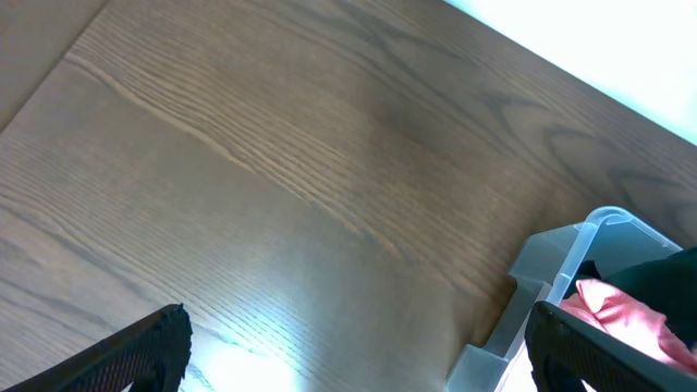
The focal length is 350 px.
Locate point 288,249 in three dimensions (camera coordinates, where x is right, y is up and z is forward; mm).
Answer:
(-76, -67, 443)

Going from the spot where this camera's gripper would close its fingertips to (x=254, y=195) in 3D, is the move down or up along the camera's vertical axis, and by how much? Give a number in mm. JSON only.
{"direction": "up", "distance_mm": 35}

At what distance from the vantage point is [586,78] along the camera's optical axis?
0.50 m

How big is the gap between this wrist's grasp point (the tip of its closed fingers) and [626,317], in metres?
0.34

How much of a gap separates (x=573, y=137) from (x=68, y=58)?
690mm

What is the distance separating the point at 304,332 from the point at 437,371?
173mm

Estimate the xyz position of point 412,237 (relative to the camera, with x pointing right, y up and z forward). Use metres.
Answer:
(0.082, -0.054, 0.459)

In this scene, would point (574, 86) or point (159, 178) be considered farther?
point (574, 86)

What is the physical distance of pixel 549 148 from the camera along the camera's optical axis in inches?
19.40

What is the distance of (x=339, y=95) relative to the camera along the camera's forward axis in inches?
18.77

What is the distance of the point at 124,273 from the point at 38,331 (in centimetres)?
11.2

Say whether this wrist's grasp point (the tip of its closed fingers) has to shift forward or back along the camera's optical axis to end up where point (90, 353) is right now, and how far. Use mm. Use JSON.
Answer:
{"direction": "back", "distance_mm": 27}

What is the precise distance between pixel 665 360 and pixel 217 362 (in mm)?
445

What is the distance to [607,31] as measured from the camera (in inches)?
16.64

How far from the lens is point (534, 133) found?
1.620ft

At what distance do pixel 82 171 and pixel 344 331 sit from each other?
0.38 meters

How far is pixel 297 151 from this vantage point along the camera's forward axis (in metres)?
0.46

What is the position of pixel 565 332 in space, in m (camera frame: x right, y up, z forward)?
(0.046, -0.029, 0.075)

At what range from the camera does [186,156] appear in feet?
1.47

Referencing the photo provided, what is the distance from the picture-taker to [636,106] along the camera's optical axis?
19.68 inches

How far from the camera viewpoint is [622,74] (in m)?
0.47

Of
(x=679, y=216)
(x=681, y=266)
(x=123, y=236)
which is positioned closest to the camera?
(x=681, y=266)

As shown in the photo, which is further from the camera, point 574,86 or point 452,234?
point 574,86

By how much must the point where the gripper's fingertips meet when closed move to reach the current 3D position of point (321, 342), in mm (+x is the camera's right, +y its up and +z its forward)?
(-32, -145, 337)

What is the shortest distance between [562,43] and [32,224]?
714 mm

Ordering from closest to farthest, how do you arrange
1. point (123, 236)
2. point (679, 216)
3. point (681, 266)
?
point (681, 266), point (123, 236), point (679, 216)

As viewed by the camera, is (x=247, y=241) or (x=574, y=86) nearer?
(x=247, y=241)
